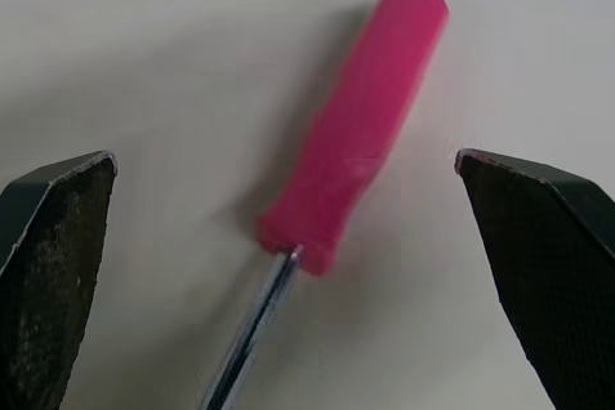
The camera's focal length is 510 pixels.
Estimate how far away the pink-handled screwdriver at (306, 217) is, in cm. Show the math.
Actual size ≈ 1.7 cm
Endpoints: (275, 201), (340, 234)
Size in the image = √((340 - 275)² + (234 - 201)²) = 73 px
Distance from the camera = focal length × actual size / size in the image = 510 × 1.7 / 73 = 11.9 cm
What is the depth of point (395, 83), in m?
0.130
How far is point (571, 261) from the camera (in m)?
0.066
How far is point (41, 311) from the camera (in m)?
0.065
